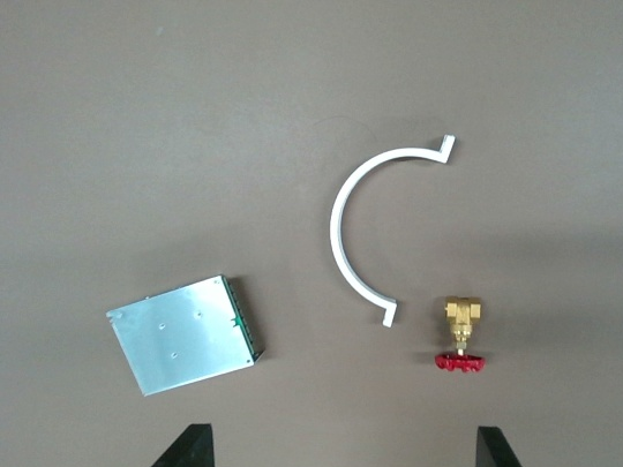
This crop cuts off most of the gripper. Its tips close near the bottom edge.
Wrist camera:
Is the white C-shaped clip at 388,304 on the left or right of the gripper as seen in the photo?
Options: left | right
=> right
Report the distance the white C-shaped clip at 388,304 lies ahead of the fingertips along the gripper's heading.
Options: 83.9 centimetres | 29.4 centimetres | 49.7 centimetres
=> 29.4 centimetres
